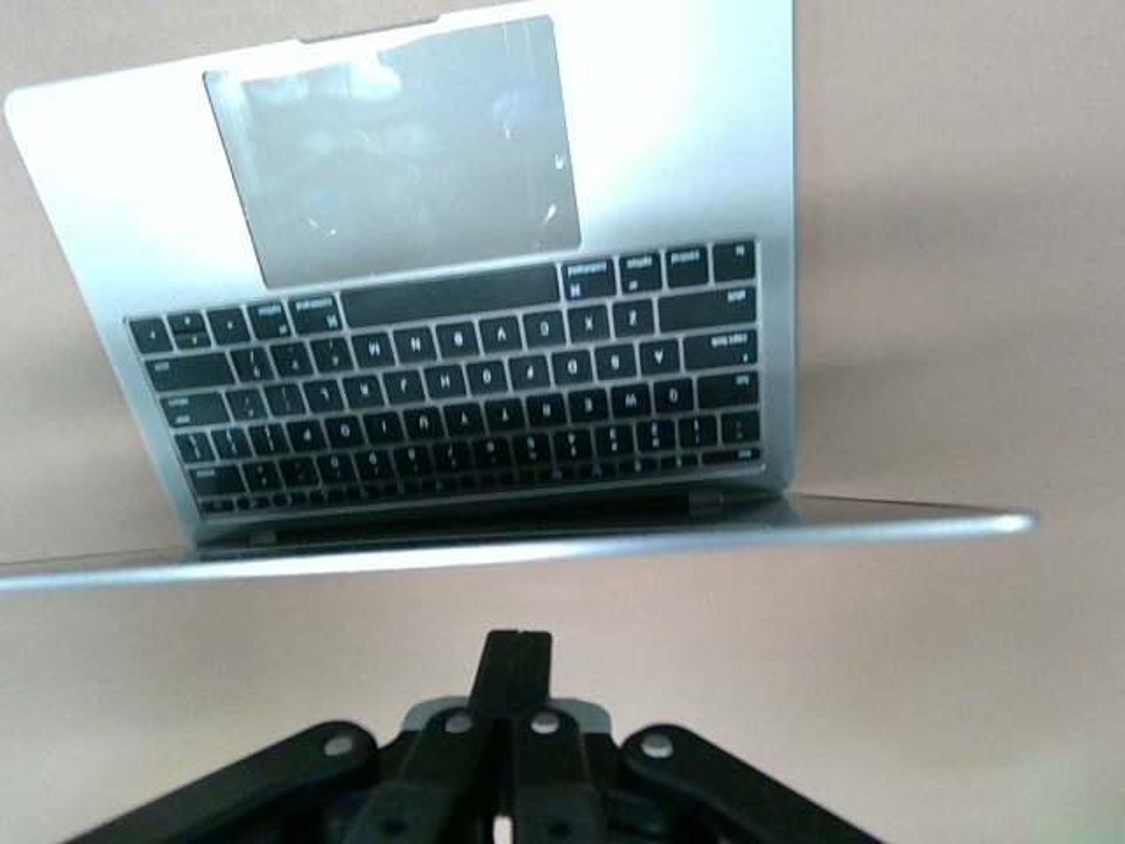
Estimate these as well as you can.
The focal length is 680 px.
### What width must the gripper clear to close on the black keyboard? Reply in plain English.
10.2 cm

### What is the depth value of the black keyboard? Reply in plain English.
I'd estimate 29.6 cm.

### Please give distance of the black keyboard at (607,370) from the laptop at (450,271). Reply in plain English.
7.8 cm or so.

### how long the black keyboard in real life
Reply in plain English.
Maybe 27.1 cm.

